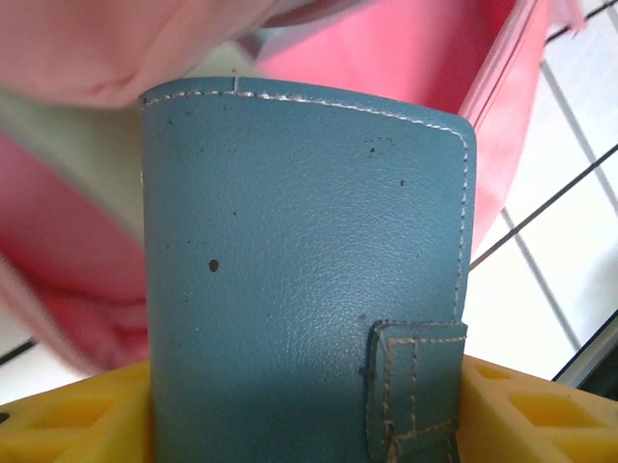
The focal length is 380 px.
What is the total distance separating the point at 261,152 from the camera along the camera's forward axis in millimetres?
61

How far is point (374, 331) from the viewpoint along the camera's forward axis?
65 millimetres

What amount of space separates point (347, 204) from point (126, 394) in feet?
0.178

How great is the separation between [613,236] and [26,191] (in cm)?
37.6

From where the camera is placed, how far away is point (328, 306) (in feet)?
0.209

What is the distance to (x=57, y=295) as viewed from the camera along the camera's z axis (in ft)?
0.552

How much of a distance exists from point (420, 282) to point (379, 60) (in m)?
0.199

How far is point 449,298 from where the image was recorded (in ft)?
0.235

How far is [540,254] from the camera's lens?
26.1 centimetres

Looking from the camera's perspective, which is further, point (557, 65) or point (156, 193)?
point (557, 65)

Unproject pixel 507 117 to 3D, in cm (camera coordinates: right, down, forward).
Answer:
(9.5, -5.5, 17.9)

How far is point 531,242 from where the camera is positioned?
0.852 feet

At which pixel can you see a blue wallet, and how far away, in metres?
(299, 270), 0.063 metres

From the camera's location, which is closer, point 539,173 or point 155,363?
point 155,363

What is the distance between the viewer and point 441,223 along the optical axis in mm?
70

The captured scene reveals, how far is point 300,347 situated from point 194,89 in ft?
0.148

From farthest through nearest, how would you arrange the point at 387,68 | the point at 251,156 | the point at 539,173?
the point at 539,173, the point at 387,68, the point at 251,156

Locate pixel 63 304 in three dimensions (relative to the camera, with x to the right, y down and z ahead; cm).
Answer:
(-10.9, 3.1, 16.9)
